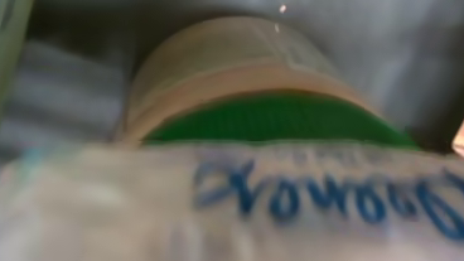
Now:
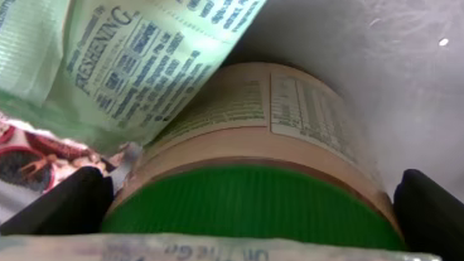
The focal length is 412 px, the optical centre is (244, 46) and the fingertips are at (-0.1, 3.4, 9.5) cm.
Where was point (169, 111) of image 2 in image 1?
out of view
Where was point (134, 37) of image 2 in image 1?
out of view
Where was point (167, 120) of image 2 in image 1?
out of view
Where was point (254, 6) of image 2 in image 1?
[13, 1]
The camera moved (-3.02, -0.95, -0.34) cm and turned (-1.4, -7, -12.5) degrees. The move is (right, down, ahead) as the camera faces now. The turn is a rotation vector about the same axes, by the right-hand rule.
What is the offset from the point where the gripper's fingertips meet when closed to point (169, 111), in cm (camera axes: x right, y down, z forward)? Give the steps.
Same point in image 1: out of view, so can't triangulate
Depth ≈ 8.8 cm
Right of the camera = (x - centre x) * depth / focal length = (169 - 244) * 8.8 / 412 = -1.6 cm
Down from the camera = (y - centre y) * depth / focal length = (111 - 46) * 8.8 / 412 = 1.4 cm
From the fingertips = (right, down, depth) - fingertips = (-1.6, 1.4, 8.8) - (-0.1, 3.4, 9.5) = (-1.5, -2.0, -0.7) cm
Between the fingers? no
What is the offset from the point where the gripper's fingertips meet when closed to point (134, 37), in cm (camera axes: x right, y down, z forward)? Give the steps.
Same point in image 1: out of view, so can't triangulate
Depth ≈ 7.8 cm
Right of the camera = (x - centre x) * depth / focal length = (134 - 244) * 7.8 / 412 = -2.1 cm
Down from the camera = (y - centre y) * depth / focal length = (37 - 46) * 7.8 / 412 = -0.2 cm
From the fingertips = (right, down, depth) - fingertips = (-2.1, -0.2, 7.8) - (-0.1, 3.4, 9.5) = (-2.0, -3.6, -1.7) cm
Between the fingers? no
